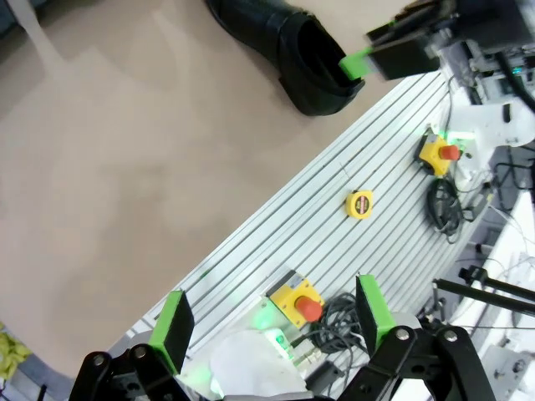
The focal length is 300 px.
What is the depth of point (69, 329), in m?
0.312
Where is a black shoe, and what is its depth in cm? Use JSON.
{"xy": [279, 29], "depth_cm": 30.0}
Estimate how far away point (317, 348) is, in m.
0.595
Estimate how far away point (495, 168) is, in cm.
212.8
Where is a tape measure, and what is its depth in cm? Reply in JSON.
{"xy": [359, 200], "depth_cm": 61.6}
